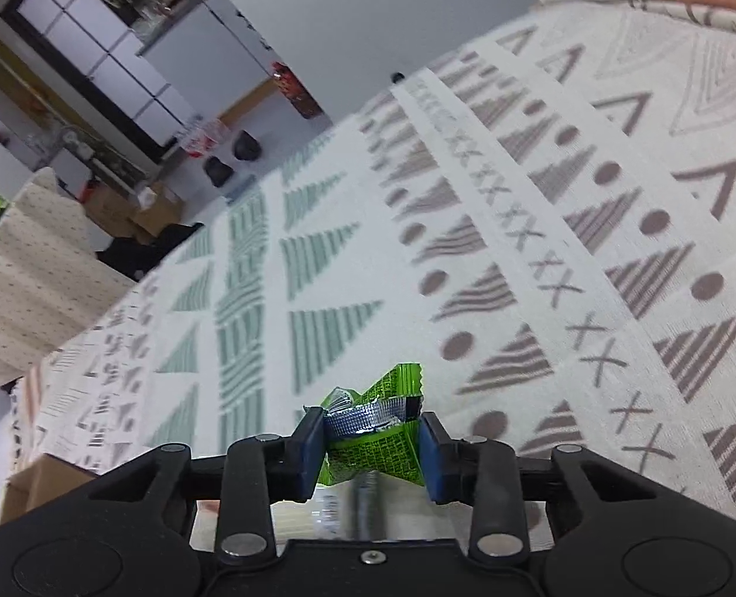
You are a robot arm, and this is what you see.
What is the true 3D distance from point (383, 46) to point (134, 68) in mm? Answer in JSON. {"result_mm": 2262}
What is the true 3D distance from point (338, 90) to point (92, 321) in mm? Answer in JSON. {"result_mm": 1033}
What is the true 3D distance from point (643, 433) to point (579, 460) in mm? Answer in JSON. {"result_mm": 93}
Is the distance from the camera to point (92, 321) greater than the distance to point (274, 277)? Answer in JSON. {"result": true}
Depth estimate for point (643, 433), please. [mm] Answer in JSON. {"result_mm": 143}
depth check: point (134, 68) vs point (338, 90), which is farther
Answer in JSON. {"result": "point (134, 68)"}
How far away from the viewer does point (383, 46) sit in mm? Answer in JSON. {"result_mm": 1228}
